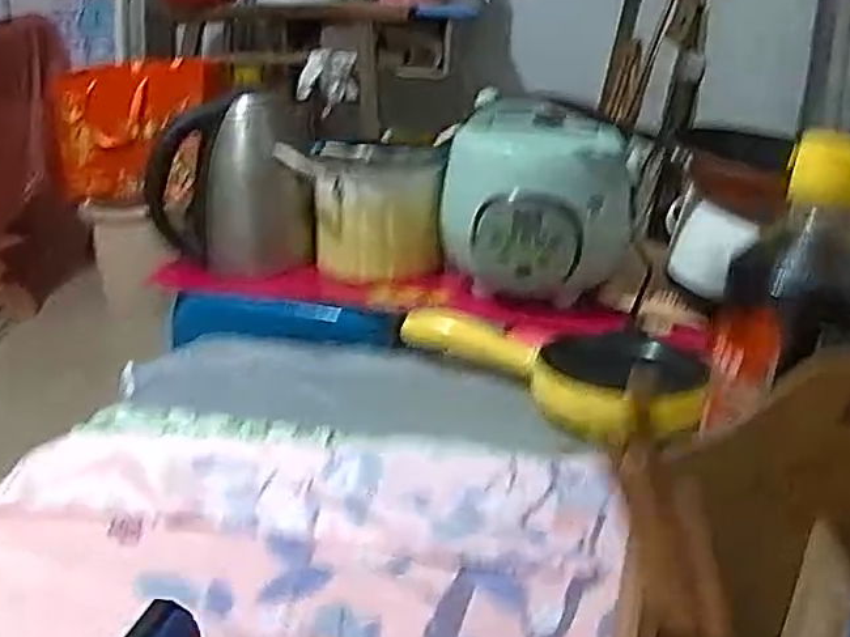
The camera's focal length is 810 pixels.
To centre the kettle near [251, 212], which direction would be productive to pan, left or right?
left
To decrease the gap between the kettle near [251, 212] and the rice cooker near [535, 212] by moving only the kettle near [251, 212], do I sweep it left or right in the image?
right
